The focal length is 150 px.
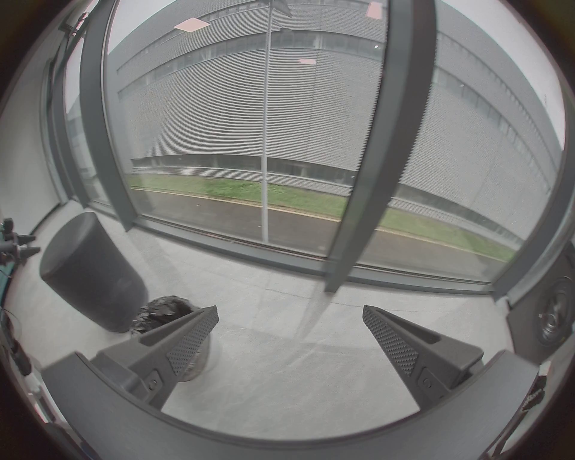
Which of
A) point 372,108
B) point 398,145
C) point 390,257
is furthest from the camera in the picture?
point 390,257

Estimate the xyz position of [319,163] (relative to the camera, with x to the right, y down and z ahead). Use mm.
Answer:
(108, -226, 494)

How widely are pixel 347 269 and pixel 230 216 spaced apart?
576mm

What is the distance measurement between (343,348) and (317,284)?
0.310 m

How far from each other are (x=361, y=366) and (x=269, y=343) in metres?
0.367

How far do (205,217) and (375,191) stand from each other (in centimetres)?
78.5

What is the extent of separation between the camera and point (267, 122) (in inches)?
17.29

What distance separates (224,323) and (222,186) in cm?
57.4

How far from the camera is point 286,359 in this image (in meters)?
0.471

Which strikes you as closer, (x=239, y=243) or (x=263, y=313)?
(x=263, y=313)

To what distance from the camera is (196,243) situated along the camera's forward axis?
819 millimetres

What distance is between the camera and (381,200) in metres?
0.364

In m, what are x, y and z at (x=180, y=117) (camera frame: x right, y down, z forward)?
(-0.425, -0.456, 0.460)

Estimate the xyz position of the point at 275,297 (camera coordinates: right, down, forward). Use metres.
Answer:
(-0.050, 0.296, 0.666)

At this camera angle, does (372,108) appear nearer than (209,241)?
Yes

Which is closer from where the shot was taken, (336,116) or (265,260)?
(336,116)

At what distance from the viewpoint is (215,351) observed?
1.516 feet

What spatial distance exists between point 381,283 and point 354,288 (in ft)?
0.487

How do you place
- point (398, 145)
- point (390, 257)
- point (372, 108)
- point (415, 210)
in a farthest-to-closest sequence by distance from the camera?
1. point (390, 257)
2. point (415, 210)
3. point (372, 108)
4. point (398, 145)

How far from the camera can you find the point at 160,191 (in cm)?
73.0

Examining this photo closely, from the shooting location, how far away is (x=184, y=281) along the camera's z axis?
672 mm

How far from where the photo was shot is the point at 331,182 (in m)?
0.526

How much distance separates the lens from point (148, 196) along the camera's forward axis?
2.572 feet
